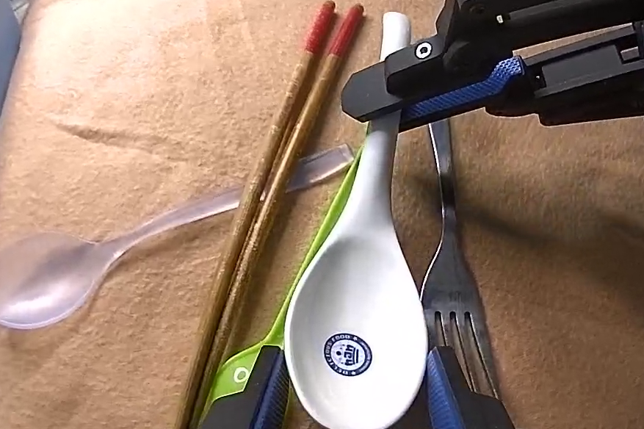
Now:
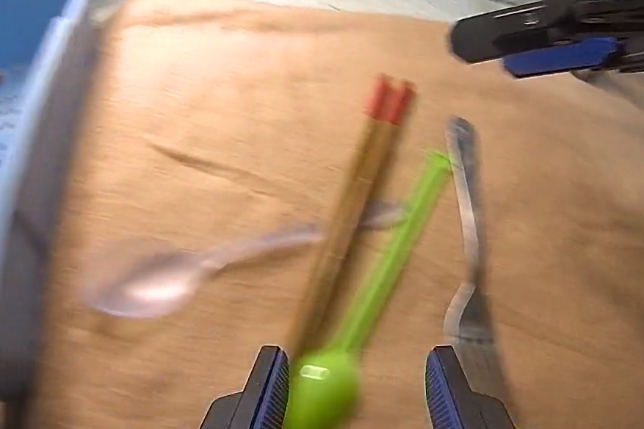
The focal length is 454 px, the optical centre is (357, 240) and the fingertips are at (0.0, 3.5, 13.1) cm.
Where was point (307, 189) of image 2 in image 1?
[231, 147]
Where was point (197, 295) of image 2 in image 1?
[103, 293]
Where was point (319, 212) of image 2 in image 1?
[245, 173]
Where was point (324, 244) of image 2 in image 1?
[250, 211]
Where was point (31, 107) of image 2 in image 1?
out of view
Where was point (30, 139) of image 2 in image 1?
out of view
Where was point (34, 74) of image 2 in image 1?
out of view
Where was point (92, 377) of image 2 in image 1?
[4, 398]
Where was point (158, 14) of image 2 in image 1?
out of view
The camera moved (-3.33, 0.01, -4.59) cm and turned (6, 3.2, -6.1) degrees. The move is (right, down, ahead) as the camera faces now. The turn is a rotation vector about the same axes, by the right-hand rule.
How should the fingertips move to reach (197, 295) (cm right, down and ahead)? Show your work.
Match in image 1: (103, 293)
Lens distortion: too large to triangulate
Estimated depth ~ 18.0 cm
Right of the camera ~ -6.7 cm
Down from the camera ~ 2.3 cm
From the fingertips = (right, down, depth) - fingertips = (-6.7, 2.3, 18.0) - (0.0, 3.5, 13.1) = (-6.7, -1.2, 4.9) cm
Between the fingers? no
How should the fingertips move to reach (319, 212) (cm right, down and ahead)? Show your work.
Match in image 1: (245, 173)
Lens distortion: small
With the camera's turn undone = (245, 173) rotated by (-6, -3.2, 6.1) degrees = (224, 207)
Disparity in x = 224 - 319 = -95 px
Pixels from centre = 224 - 357 = -133 px
Depth = (focal length * move right - pixels from centre * move ahead) / disparity = (454 * (-3.33) - (-133) * (-4.59)) / (-95) = (-1511.82 - 610.47) / (-95) = -2122.29 / (-95) = 22.3 cm
Right of the camera = (x - centre x) * depth / focal length = (319 - 357) * 22.3 / 454 = -1.9 cm
Down from the camera = (y - centre y) * depth / focal length = (212 - 240) * 22.3 / 454 = -1.4 cm
From the fingertips = (right, down, depth) - fingertips = (-1.9, -1.4, 22.3) - (0.0, 3.5, 13.1) = (-1.9, -4.9, 9.2) cm
Between the fingers? no
